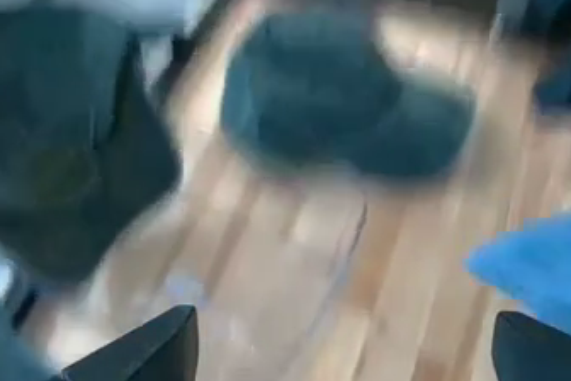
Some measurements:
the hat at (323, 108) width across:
134 mm.
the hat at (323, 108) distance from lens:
486 mm.
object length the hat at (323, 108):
236 mm.
